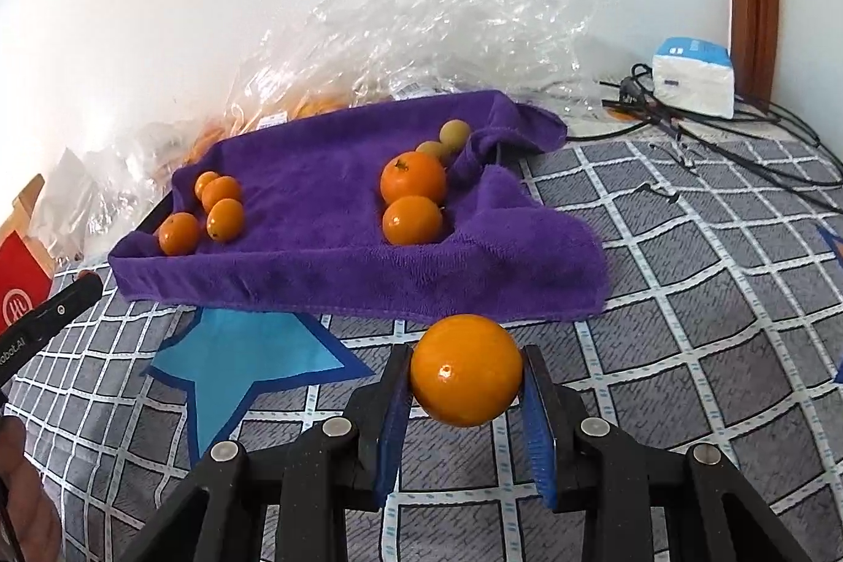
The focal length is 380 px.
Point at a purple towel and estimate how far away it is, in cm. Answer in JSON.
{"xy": [545, 258], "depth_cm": 16.0}
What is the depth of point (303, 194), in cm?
28.2
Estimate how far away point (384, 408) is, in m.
0.085
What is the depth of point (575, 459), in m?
0.071
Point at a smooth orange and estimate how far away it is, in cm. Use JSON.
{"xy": [466, 363], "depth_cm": 9.9}
